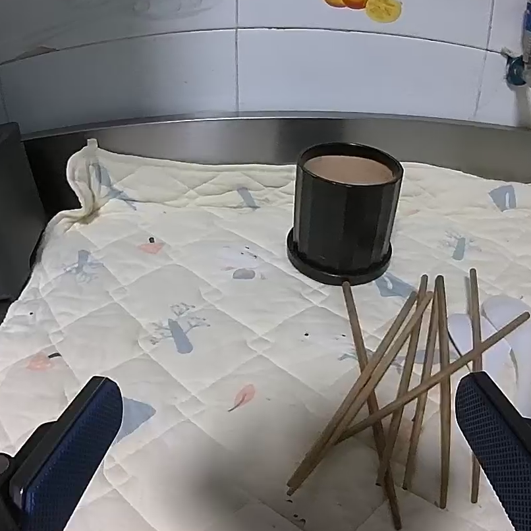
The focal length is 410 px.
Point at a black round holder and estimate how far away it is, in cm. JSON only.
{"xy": [346, 195], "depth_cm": 34.5}
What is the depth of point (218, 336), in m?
0.343
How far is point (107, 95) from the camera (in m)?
0.450
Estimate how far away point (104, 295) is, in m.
0.374
